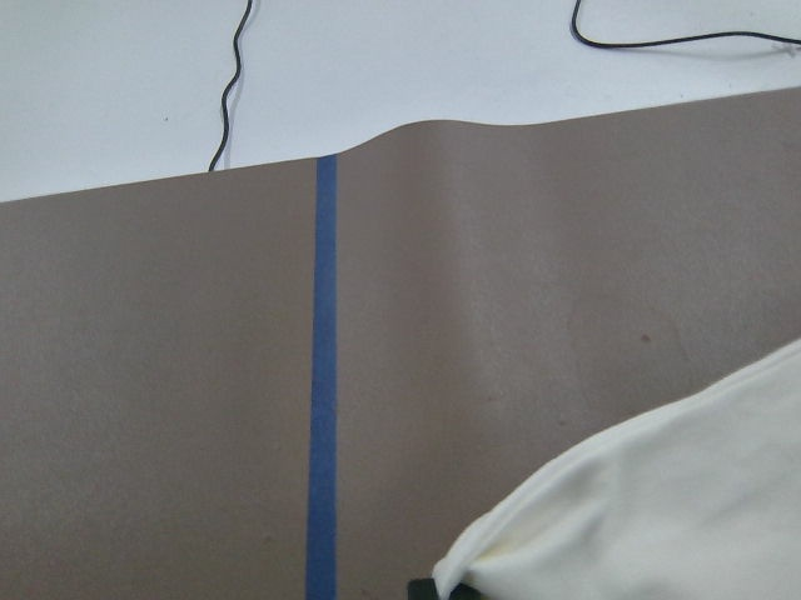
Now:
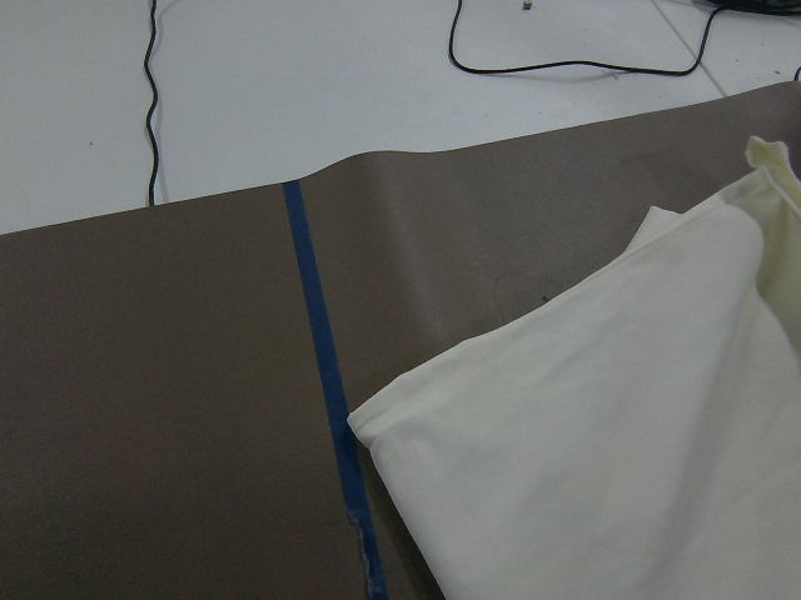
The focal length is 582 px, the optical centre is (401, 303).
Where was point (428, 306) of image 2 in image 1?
[471, 331]
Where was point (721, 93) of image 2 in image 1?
out of view
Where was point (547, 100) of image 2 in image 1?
[693, 81]
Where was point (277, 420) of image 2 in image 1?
[242, 462]
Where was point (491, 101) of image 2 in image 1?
[617, 81]
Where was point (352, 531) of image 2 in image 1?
out of view
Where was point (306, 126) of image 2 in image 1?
[389, 107]
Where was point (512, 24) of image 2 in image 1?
out of view
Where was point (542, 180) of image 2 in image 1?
[663, 169]
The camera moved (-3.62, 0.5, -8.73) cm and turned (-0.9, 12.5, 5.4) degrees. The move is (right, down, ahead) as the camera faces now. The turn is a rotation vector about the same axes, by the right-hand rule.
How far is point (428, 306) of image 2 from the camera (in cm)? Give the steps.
Same point in image 1: (471, 331)
Lens distortion: small
Corrected for the turn = (471, 331) rotated by (0.9, -12.5, -5.4) degrees = (346, 321)
Shift in x = 346 − 428 = -82 px
Pixels from centre = 346 − 401 = -55 px
Depth = (focal length × move right − pixels from centre × move ahead) ÷ shift = (582 × (-3.62) − (-55) × (-8.73)) ÷ (-82) = (-2106.84 − 480.15) ÷ (-82) = -2586.99 ÷ (-82) = 31.5 cm
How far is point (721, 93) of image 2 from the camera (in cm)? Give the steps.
Same point in image 1: out of view, so can't triangulate
Depth by eye ≈ 54.7 cm
